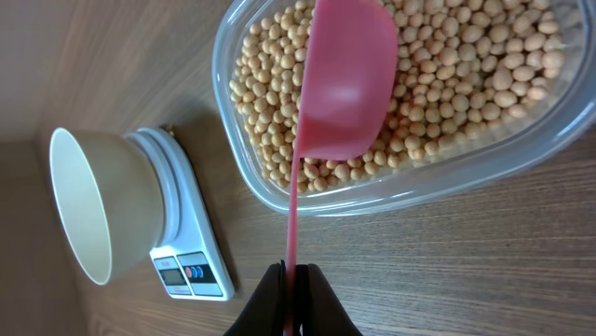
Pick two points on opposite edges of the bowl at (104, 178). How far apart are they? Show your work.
Real size: about 14.0 cm
Opposite edges: (89, 132), (128, 269)
Size in the image = sqrt((128 - 89)^2 + (269 - 132)^2) = 142 px
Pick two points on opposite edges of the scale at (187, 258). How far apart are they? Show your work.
Real size: about 21.2 cm
Opposite edges: (142, 129), (201, 299)
Size in the image = sqrt((201 - 142)^2 + (299 - 129)^2) = 180 px
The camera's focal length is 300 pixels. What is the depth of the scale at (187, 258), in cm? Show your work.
Depth = focal length * real size / size in the image = 300 * 21.2 / 180 = 35.3 cm
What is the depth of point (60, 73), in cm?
61.0
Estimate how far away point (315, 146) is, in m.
0.117
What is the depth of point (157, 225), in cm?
31.3
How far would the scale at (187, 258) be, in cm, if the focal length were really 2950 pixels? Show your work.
Depth = focal length * real size / size in the image = 2950 * 21.2 / 180 = 347.4 cm
